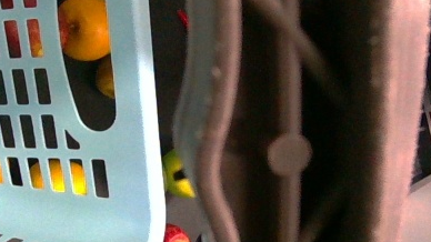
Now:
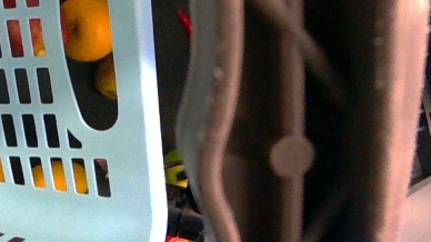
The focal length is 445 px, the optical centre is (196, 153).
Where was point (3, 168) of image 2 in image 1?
[1, 169]
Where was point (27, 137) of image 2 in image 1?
[24, 137]
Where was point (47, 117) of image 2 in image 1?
[45, 117]
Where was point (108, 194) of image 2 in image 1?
[106, 195]
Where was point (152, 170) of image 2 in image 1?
[150, 170]
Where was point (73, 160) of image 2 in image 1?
[71, 160]
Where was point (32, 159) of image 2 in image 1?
[30, 160]
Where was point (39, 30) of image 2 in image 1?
[37, 31]
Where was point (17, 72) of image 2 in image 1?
[14, 73]
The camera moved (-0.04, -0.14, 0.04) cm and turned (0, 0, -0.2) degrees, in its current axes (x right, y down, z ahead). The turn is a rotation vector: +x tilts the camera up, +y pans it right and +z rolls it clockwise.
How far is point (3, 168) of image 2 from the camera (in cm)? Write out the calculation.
Same point in image 1: (1, 169)
Lens distortion: small
Corrected for the turn = (1, 169) rotated by (0, 0, 0.2) degrees = (1, 168)
Parallax in x = 1 - 3 = -2 px, too small to triangulate
Estimated depth ≈ 27.7 cm
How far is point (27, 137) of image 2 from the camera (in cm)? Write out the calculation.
Same point in image 1: (24, 137)
Lens distortion: small
Corrected for the turn = (24, 137) rotated by (0, 0, 0.2) degrees = (24, 136)
Parallax in x = 24 - 27 = -3 px, too small to triangulate
Estimated depth ≈ 26.8 cm
